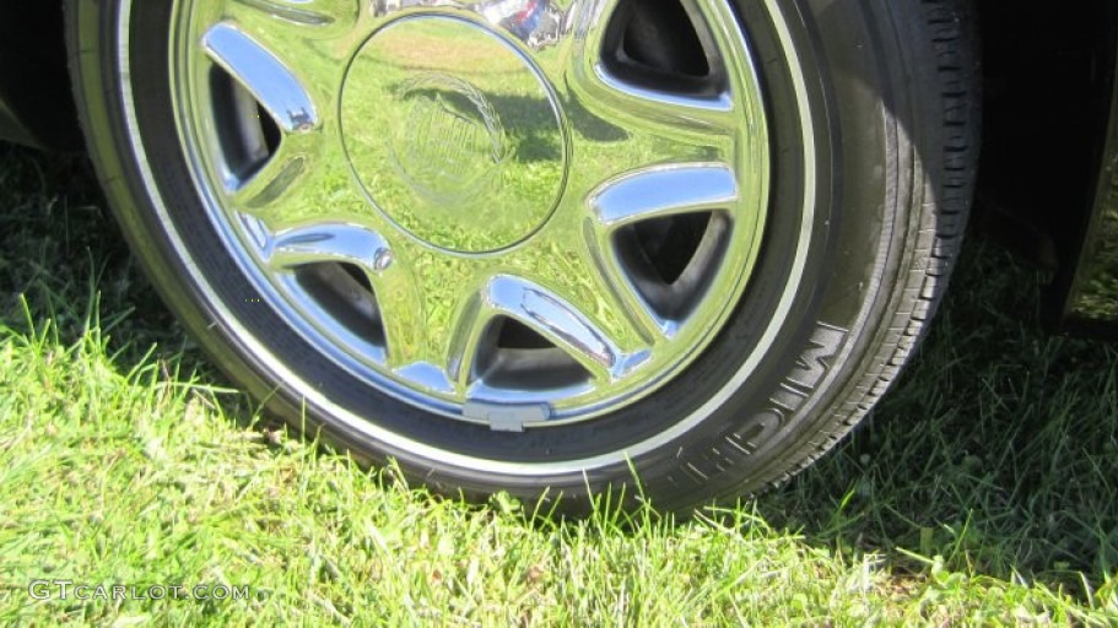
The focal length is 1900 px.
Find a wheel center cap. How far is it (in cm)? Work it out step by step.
Position in the image: (454, 135)
Endpoints: (378, 32), (529, 236)
Span in pixels = sqrt((529 - 378)^2 + (236 - 32)^2) = 254 px
Physical span: about 16.5 cm
Distance = focal length * physical span / span in pixels = 1900 * 16.5 / 254 = 123.4 cm
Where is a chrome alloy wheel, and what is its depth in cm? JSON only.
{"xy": [468, 108], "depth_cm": 122.4}
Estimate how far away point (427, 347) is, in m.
1.314
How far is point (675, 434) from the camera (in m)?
1.259
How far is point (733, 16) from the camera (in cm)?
114.1
